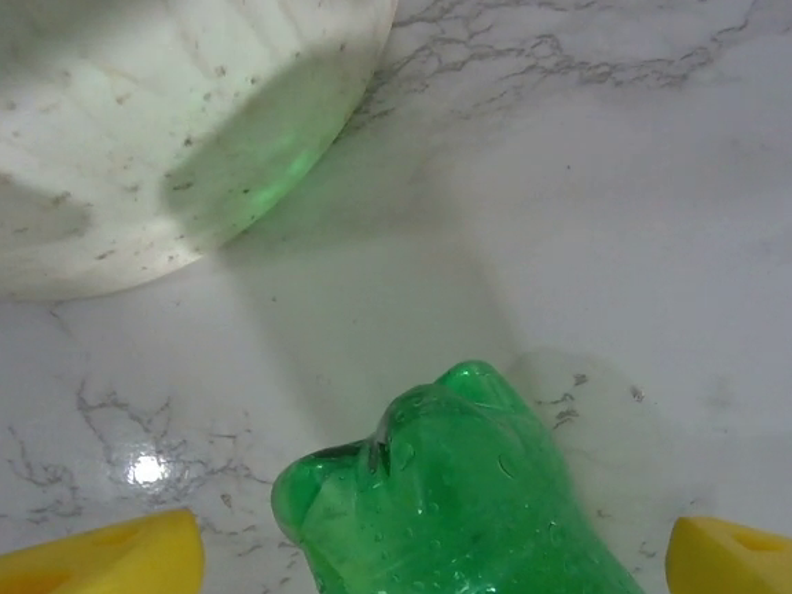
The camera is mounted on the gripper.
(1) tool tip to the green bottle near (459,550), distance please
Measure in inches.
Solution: 0.2 inches.
